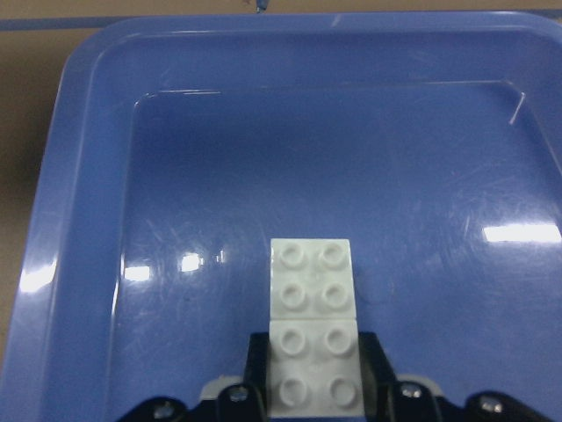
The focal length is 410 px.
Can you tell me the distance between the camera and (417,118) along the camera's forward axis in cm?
22.1

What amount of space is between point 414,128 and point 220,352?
0.15 meters

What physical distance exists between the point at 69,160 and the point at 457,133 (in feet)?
0.62

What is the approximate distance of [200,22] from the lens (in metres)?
0.20

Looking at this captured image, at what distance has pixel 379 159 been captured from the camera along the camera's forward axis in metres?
0.21

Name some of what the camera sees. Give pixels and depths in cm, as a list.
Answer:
- bar [312,290]: 15.5 cm
- tray [61,176]: 15.8 cm

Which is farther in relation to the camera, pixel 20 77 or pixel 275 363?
pixel 20 77

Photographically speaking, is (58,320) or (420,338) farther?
(420,338)

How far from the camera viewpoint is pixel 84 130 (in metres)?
0.17

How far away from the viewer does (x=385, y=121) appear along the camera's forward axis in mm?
219

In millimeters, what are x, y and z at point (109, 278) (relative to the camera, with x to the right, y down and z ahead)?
(-72, 28, 169)

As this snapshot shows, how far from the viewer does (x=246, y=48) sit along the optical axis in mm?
210

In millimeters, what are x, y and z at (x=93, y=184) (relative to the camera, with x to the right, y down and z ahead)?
(-79, -11, 170)

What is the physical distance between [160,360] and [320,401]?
65 millimetres

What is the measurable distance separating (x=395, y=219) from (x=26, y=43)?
230 millimetres

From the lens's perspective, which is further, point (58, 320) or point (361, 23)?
point (361, 23)

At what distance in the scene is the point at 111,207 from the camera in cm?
18.0

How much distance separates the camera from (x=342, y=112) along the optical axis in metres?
0.22
